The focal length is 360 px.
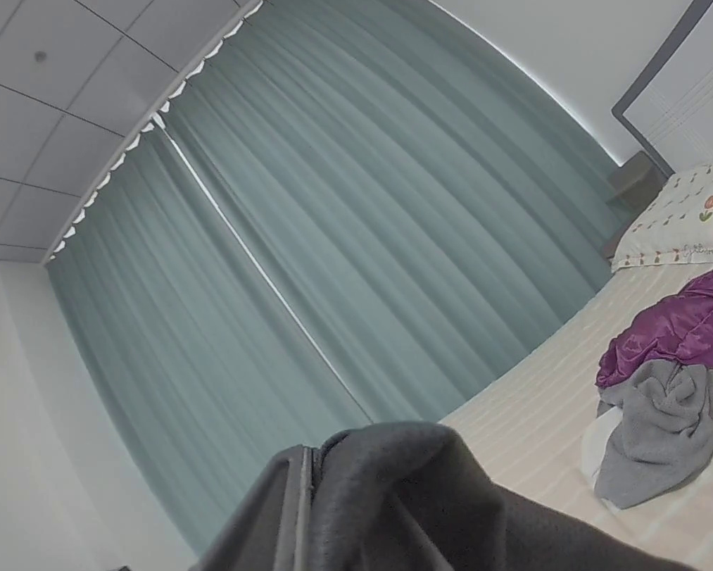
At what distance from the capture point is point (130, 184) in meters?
2.172

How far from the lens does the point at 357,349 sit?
1.778m

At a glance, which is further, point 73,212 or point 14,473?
point 73,212

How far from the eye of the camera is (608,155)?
1.508 m

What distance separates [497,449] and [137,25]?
2.534 m

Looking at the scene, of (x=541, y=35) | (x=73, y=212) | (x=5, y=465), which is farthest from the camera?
(x=73, y=212)

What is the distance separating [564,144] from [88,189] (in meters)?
3.070

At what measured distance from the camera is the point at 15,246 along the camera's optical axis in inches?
81.03

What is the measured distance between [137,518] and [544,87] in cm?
337.5

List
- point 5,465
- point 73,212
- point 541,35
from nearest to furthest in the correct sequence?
point 541,35 → point 5,465 → point 73,212

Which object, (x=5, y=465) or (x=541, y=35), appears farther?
(x=5, y=465)

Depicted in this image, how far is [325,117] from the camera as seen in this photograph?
1.837m

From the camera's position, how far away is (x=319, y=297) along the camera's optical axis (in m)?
1.827

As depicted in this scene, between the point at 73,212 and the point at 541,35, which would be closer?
the point at 541,35

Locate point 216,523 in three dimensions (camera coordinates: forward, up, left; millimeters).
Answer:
(1951, -1502, 833)

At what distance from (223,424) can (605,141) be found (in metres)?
2.451

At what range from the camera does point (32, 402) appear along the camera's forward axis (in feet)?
5.922

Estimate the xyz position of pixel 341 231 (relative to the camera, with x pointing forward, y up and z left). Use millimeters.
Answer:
(1810, 266, 75)

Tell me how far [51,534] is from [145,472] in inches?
29.56

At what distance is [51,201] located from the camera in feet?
6.698

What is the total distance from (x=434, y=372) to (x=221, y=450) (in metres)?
1.297

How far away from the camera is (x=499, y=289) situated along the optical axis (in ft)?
5.365

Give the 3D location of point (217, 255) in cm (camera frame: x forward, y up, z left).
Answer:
(197.3, 16.4, 79.0)
